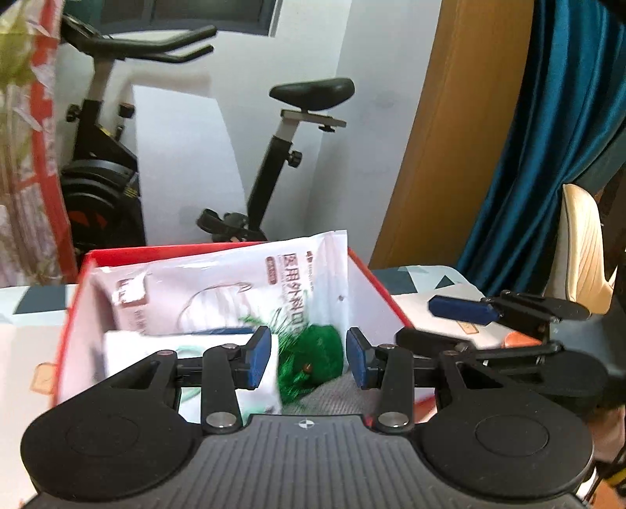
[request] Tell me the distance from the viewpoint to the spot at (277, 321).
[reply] 12.5 in
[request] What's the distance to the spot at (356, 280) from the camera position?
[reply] 13.2 in
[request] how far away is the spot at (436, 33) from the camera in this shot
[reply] 19.2 in
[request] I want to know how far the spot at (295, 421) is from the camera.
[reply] 2.4 in
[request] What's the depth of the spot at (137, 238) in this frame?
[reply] 31.0 in
